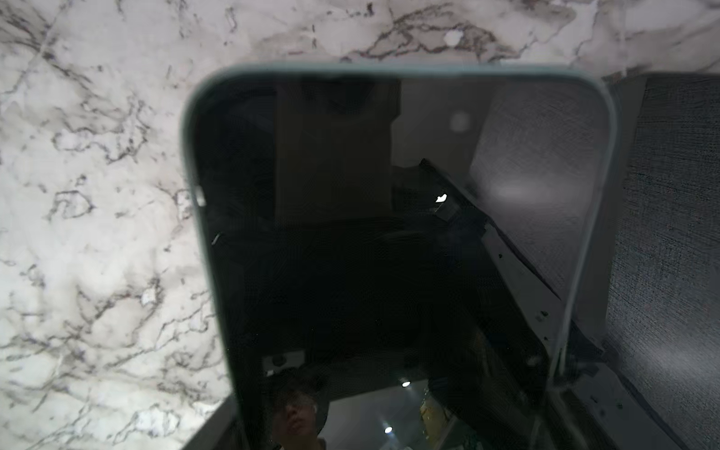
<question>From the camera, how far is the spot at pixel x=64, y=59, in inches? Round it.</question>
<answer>Looks like 4 in.</answer>
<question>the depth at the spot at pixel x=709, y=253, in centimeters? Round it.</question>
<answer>8 cm or so.</answer>
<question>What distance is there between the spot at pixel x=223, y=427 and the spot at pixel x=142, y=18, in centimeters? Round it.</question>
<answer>~11 cm</answer>
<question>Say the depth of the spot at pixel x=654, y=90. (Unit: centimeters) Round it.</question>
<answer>I'd say 8 cm.</answer>
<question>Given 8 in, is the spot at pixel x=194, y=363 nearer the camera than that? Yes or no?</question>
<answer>Yes</answer>
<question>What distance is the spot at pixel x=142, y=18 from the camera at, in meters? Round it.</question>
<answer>It's about 0.09 m away.</answer>
